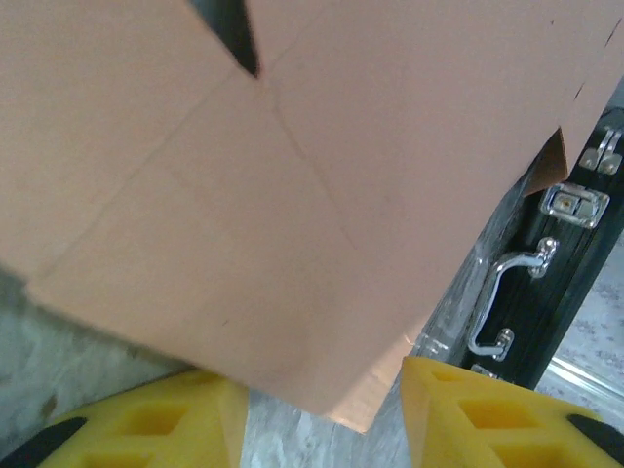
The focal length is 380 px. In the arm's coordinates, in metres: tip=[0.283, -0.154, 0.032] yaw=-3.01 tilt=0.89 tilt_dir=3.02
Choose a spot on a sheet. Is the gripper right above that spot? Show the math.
Sheet: at (292, 195)
Going straight down, the gripper lands at: (289, 354)
Gap right in the image ~ 0.009 m
Gap up in the image ~ 0.042 m
Image right, in the arm's axes = (cos(yaw), sin(yaw)) = (cos(-3.01), sin(-3.01)) = (-0.991, -0.131)
Image up, in the arm's axes = (-sin(yaw), cos(yaw)) = (0.131, -0.991)
Move = gap right * image right + gap up * image up = 0.009 * (-0.991, -0.131) + 0.042 * (0.131, -0.991) = (-0.003, -0.043) m
New position = tip + move = (0.283, -0.154) + (-0.003, -0.043) = (0.280, -0.197) m
Length of the move = sqrt((-0.003)**2 + (-0.043)**2) = 0.043 m
Lined up (within 0.02 m)? 0.043 >= 0.02, so no
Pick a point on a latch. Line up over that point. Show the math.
Latch: at (573, 205)
Going straight down, the gripper lands at: (289, 354)
Gap right in the image ~ 0.258 m
Gap up in the image ~ -0.066 m (as if seen from straight overhead; perspective puts the point's pixel above the landing spot)
Image right, in the arm's axes = (cos(yaw), sin(yaw)) = (cos(-3.01), sin(-3.01)) = (-0.991, -0.131)
Image up, in the arm's axes = (-sin(yaw), cos(yaw)) = (0.131, -0.991)
Move = gap right * image right + gap up * image up = 0.258 * (-0.991, -0.131) + (-0.066) * (0.131, -0.991) = (-0.264, 0.032) m
New position = tip + move = (0.283, -0.154) + (-0.264, 0.032) = (0.019, -0.122) m
Length of the move = sqrt((-0.264)**2 + 0.032**2) = 0.266 m
Lined up before moving (within 0.02 m)? 0.266 >= 0.02, so no
